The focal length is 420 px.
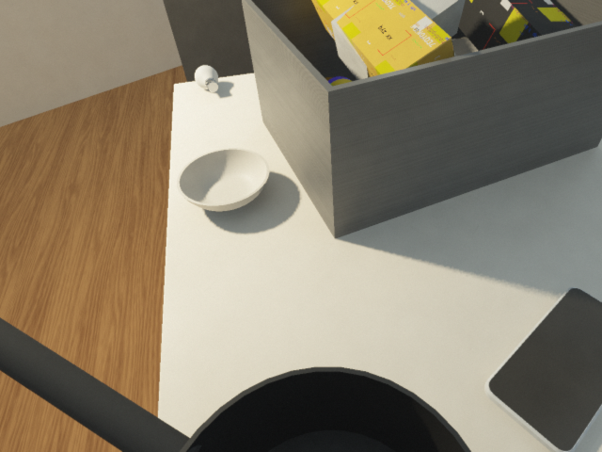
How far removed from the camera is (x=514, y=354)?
32.8cm

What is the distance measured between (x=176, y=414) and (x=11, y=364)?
0.127 metres

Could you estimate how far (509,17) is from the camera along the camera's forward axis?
18.63 inches

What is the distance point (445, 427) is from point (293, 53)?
1.054ft

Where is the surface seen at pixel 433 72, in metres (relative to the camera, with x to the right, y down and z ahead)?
(0.113, -0.131, 0.350)

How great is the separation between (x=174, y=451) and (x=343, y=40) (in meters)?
0.387

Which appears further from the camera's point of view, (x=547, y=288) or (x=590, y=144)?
(x=590, y=144)

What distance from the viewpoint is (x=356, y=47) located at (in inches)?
15.84

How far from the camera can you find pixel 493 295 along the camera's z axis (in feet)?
1.242

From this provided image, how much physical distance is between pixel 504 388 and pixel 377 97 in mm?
253

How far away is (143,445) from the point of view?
0.226 m

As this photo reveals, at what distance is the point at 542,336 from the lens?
0.336 m

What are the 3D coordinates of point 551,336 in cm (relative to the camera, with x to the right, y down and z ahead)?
(21.1, 9.3, 33.5)

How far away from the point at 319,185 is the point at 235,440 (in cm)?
25.4

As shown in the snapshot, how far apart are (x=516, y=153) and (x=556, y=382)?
0.264m

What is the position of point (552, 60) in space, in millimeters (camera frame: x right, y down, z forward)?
(246, -162, 390)

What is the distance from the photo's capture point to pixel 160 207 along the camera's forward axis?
1966 millimetres

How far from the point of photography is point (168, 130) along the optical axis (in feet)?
7.963

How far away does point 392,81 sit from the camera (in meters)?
0.341
